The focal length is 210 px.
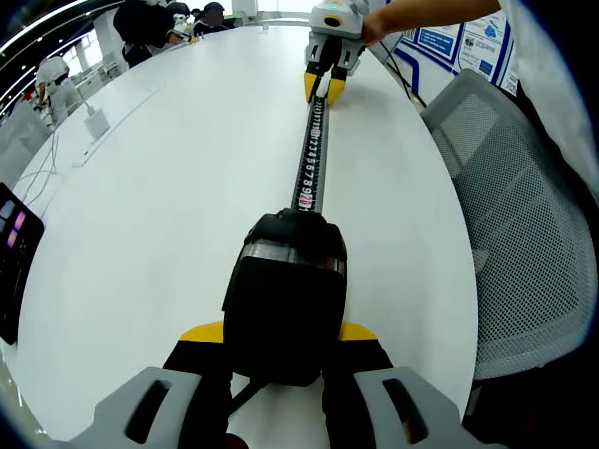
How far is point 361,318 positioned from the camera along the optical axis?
141 millimetres

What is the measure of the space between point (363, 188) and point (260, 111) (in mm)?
190

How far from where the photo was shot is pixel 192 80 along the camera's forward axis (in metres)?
0.361

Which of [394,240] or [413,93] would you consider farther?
[413,93]

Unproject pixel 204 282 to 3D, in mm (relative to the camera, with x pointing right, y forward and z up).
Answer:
(-73, 148, -45)

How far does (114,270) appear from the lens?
0.452ft

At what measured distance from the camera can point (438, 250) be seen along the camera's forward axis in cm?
17.6

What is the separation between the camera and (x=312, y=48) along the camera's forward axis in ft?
0.806

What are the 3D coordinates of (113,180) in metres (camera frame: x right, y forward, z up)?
(-0.244, 0.194, 0.059)

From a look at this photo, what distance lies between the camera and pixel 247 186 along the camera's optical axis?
19.8 centimetres

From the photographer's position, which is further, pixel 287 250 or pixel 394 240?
pixel 394 240

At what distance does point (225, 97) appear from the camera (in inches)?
11.85

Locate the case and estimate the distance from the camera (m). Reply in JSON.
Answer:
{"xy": [286, 283], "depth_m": 0.067}

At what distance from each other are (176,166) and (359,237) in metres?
0.211

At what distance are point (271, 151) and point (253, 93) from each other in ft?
0.571

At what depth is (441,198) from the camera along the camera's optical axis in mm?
213

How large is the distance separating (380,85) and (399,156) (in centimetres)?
27.6

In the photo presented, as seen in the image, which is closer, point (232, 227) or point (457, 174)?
point (232, 227)
